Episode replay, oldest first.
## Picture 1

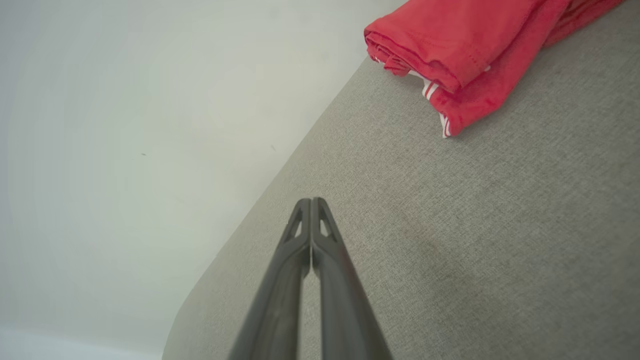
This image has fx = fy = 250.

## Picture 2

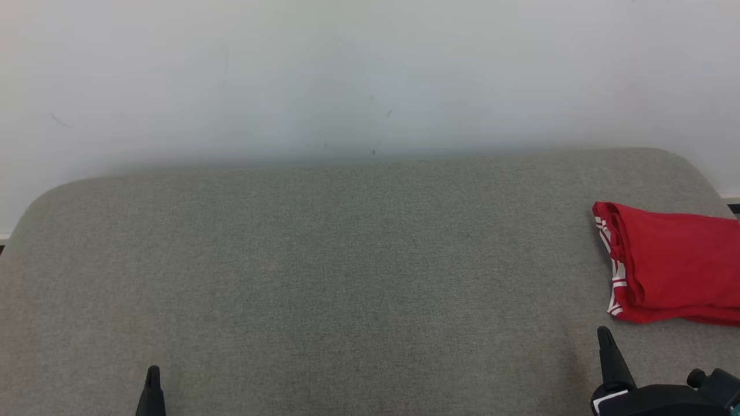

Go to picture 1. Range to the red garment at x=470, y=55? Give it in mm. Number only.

151

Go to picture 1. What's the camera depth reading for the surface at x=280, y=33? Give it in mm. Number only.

486

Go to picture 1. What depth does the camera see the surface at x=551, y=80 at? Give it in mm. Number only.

152

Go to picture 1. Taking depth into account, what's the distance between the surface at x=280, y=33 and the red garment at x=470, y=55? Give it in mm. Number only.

448

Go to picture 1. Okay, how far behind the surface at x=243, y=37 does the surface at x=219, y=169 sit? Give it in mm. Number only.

128

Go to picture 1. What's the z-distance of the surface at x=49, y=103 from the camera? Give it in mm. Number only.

435

